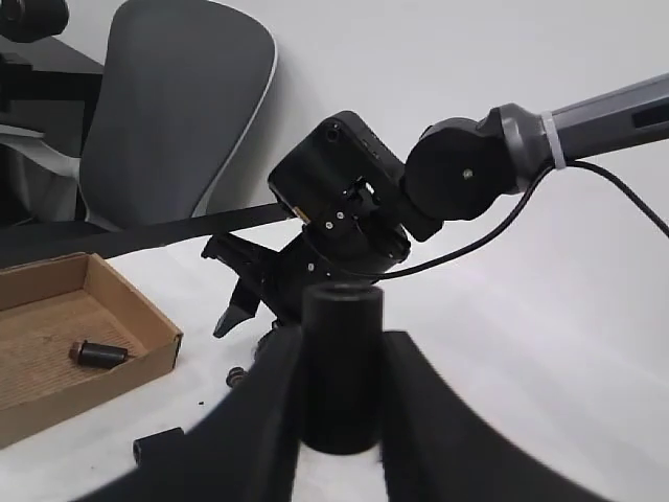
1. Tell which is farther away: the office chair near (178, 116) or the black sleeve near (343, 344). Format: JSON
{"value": "office chair"}
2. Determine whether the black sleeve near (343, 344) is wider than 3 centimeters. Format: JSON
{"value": false}
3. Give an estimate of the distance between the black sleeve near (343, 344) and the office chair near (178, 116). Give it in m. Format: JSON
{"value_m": 1.04}
